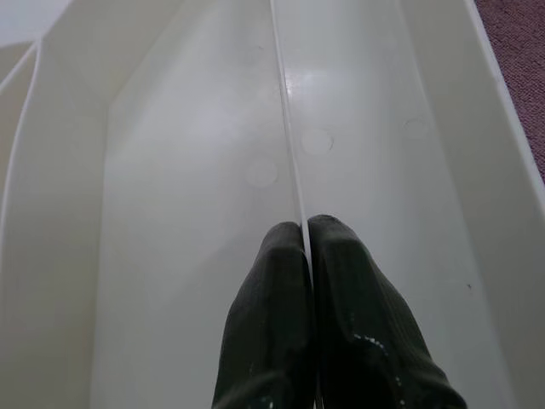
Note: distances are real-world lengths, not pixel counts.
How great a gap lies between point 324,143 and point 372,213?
34 mm

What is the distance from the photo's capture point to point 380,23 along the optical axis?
16.1 cm

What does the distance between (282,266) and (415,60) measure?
4.95 inches

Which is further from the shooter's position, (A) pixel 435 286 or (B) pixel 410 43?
(B) pixel 410 43

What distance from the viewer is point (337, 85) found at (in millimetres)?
150

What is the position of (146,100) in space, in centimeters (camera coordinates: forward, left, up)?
(16.2, 6.0, 4.8)

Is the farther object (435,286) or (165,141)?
(165,141)

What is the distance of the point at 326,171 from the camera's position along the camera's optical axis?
0.446 ft

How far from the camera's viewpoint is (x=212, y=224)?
0.13m

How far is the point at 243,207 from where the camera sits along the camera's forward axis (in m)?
0.13

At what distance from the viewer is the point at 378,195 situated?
5.12 inches

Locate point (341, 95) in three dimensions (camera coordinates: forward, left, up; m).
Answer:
(0.148, -0.028, 0.046)

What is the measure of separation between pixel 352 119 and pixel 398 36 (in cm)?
5.0

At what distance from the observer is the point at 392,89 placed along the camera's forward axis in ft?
0.48

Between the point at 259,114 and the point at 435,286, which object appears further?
the point at 259,114

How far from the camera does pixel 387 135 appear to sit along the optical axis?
138 millimetres

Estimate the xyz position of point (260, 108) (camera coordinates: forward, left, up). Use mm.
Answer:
(149, 6, 41)

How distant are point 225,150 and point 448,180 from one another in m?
0.09

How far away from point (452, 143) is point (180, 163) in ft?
0.35

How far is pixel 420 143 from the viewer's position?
0.439 feet
